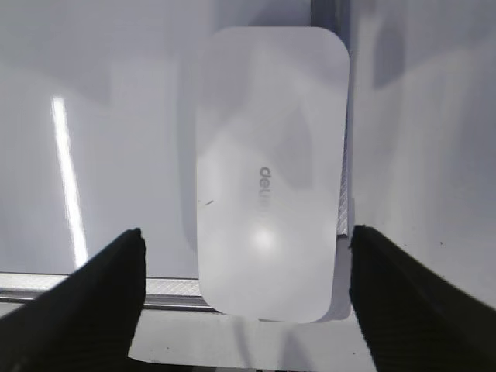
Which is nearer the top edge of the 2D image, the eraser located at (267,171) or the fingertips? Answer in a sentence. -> The eraser located at (267,171) is closer to the top edge than the fingertips.
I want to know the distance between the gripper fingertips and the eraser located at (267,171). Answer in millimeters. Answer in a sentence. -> The fingertips are 45 millimetres from the eraser located at (267,171).
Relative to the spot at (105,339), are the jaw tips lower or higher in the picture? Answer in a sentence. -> In the picture, the jaw tips appear higher than the spot at (105,339).
